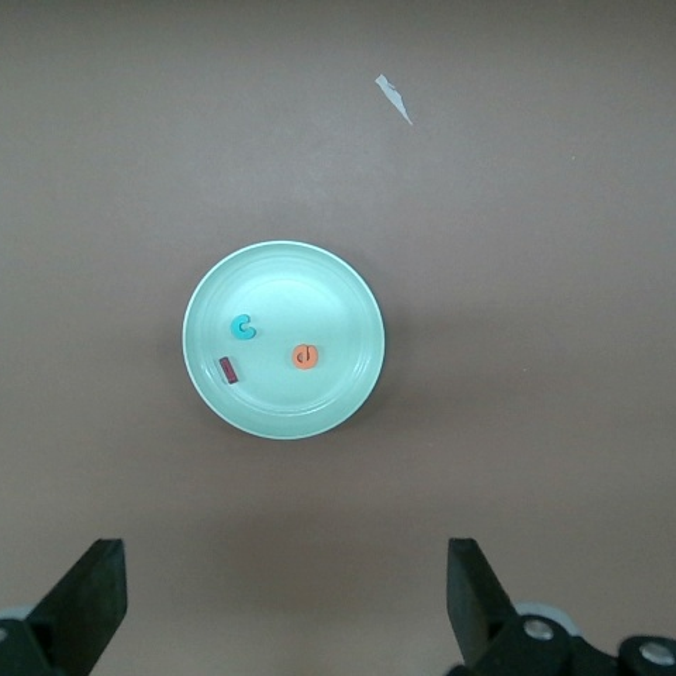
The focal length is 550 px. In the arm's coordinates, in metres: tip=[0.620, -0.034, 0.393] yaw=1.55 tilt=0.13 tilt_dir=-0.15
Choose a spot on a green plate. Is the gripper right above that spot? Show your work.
Green plate: pixel (313, 313)
Going straight down, the gripper lands at: (318, 320)
Gap right in the image ≈ -0.005 m
Gap up in the image ≈ 0.008 m
Image right, in the arm's axes = (cos(yaw), sin(yaw)) = (cos(1.55), sin(1.55)) = (0.021, 1.000)
Image up, in the arm's axes = (-sin(yaw), cos(yaw)) = (-1.000, 0.021)
Move = gap right · image right + gap up · image up = -0.005 · (0.021, 1.000) + 0.008 · (-1.000, 0.021) = (-0.008, -0.005) m
Goal = tip + move = (0.620, -0.034) + (-0.008, -0.005) = (0.612, -0.039) m
Length of the move = √((-0.008)² + (-0.005)²) = 0.009 m
Lined up (within 0.02 m)? 0.009 < 0.02, so yes
